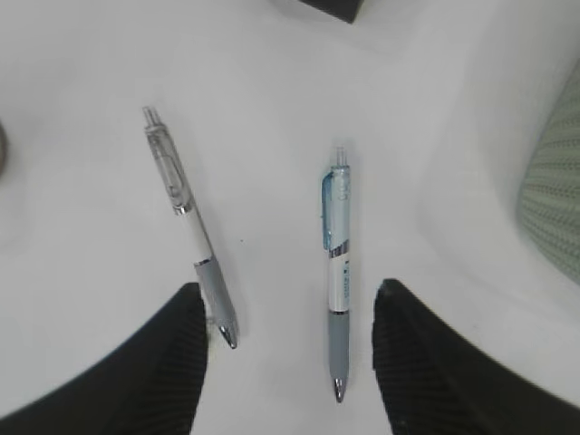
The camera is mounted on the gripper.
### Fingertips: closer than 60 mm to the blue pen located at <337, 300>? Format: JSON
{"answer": false}

